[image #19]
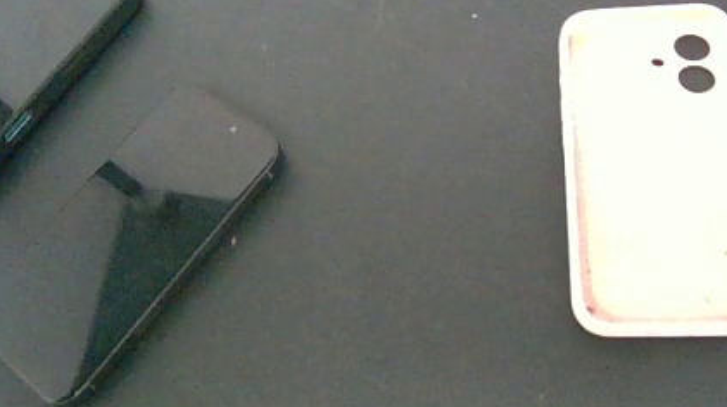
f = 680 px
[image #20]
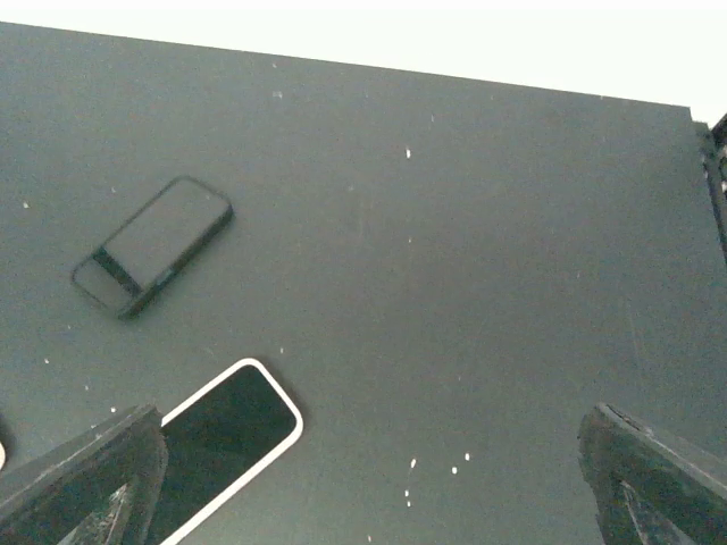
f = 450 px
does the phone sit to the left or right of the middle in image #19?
Left
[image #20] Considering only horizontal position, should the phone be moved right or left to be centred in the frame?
Right
